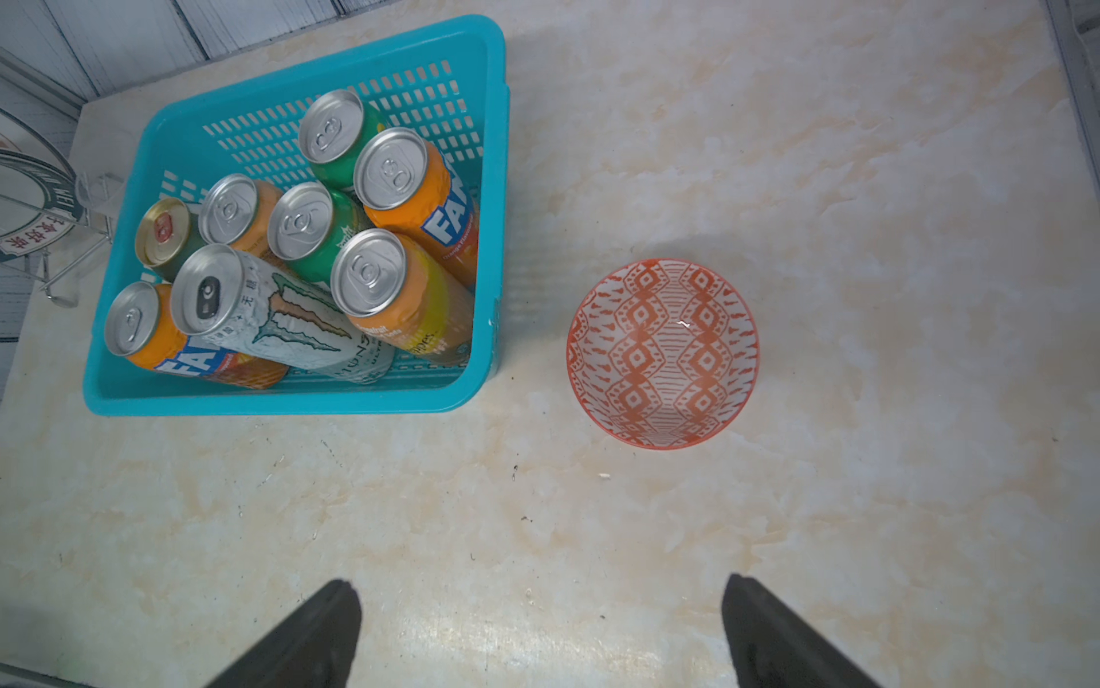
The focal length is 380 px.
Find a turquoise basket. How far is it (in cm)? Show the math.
Position in the image: (429, 75)
Edge pixels: (295, 65), (298, 413)
Size in the image = √((298 - 295)² + (413 - 65)²) = 348 px
Physical size ≈ 26.9 cm
Distance = focal length · physical size / size in the image = 380 · 26.9 / 348 = 29.4 cm
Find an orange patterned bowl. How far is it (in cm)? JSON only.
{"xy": [662, 347], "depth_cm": 28.1}
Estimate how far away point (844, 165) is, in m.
0.28
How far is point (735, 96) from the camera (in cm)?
31.4
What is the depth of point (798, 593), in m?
0.24
